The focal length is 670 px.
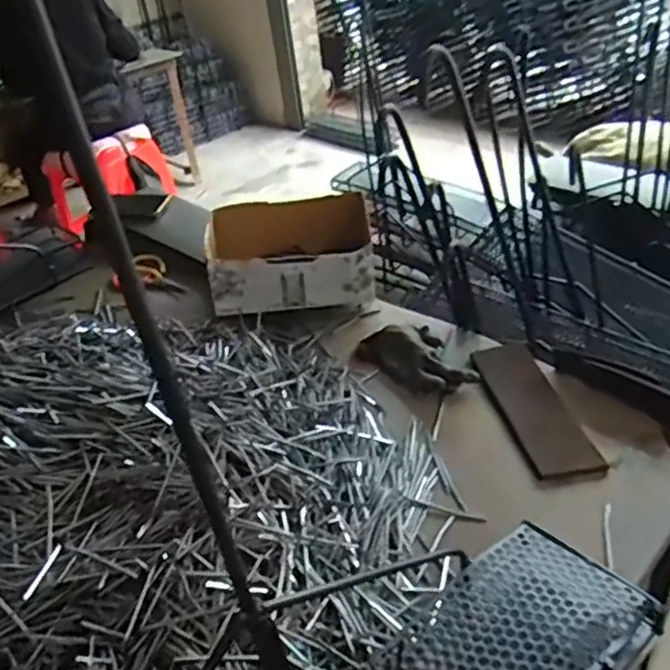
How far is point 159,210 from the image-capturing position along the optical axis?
137.9 centimetres

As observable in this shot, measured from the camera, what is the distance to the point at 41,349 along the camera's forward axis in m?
0.94

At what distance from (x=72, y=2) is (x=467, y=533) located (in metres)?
2.03

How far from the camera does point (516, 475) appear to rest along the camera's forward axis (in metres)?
0.81

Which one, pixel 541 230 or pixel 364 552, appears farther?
pixel 541 230

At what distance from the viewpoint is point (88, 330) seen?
0.99 metres

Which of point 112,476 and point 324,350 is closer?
point 112,476

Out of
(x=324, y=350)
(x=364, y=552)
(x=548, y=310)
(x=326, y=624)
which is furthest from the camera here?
(x=548, y=310)

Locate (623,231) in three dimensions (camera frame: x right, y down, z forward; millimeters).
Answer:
(653, -234, 1505)

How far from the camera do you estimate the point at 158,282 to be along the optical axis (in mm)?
1254

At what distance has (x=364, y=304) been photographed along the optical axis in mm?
1151

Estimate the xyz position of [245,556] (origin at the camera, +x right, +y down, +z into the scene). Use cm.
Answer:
(-9.2, 22.8, 68.4)

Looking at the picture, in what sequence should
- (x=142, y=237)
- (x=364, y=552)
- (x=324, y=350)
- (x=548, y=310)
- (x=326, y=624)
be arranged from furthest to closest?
(x=142, y=237), (x=548, y=310), (x=324, y=350), (x=364, y=552), (x=326, y=624)

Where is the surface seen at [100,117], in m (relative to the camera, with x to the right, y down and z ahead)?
(-0.750, -0.695, 2.131)

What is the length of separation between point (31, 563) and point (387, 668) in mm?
412

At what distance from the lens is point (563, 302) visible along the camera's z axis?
46.90 inches

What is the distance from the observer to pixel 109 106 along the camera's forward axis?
2128 millimetres

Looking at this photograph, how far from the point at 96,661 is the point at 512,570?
0.41m

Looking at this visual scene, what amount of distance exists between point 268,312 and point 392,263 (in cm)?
99.5

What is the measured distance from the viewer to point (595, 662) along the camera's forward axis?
21.20 inches

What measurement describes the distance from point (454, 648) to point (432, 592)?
12.5 centimetres

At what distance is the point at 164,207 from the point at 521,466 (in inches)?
36.26

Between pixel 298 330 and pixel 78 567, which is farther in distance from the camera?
pixel 298 330
